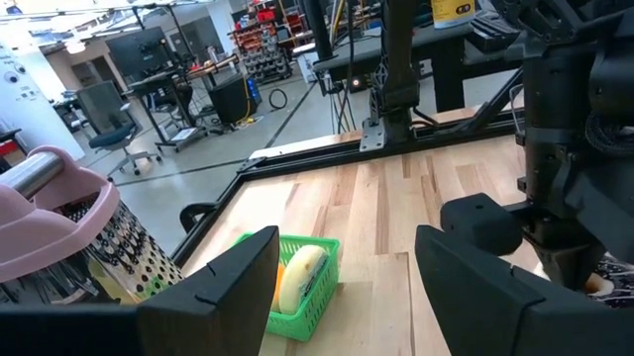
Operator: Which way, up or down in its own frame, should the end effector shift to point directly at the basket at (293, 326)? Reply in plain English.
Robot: In gripper coordinates, pointing straight at the basket at (293, 326) requires the gripper to move down.
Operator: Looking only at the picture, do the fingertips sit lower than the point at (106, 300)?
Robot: No.
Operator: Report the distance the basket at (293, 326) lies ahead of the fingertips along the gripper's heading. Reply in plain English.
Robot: The gripper's remaining advance to be level with the basket at (293, 326) is 152 mm.
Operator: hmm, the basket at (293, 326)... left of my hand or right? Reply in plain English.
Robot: To center on the basket at (293, 326), the arm must translate left.
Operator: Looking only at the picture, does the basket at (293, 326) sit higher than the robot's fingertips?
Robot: No.
